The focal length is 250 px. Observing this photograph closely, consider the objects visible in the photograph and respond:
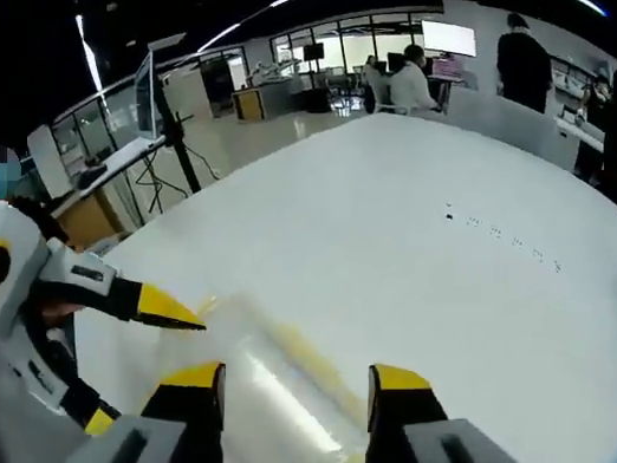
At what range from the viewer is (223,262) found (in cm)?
34.3

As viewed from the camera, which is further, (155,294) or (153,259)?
(153,259)

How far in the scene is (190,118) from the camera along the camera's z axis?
4.820 metres

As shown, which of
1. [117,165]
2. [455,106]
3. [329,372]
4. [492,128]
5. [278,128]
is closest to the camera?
[329,372]

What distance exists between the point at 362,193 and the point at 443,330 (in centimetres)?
27.8

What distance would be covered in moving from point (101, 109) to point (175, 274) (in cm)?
568.9

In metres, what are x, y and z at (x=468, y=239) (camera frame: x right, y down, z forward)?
(0.230, 0.008, 0.303)

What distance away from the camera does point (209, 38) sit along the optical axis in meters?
4.090

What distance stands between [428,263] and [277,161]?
0.457 meters

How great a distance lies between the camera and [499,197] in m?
0.366

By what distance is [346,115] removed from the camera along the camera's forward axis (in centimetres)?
350.9

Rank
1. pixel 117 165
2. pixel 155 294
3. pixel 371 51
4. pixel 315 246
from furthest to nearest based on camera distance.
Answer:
pixel 371 51, pixel 117 165, pixel 315 246, pixel 155 294

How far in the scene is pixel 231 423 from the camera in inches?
6.61

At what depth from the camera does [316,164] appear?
21.94 inches

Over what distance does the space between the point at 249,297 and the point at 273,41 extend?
21.082 feet

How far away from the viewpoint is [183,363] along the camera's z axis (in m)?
0.221

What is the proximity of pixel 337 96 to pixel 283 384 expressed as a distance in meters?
4.719

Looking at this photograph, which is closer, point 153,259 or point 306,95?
point 153,259

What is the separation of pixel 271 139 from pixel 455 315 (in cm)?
308.5

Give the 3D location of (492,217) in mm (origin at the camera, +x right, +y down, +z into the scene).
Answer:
(305, -26, 329)

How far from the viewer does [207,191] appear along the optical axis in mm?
549

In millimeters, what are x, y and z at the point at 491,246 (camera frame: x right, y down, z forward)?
(262, 17, 285)
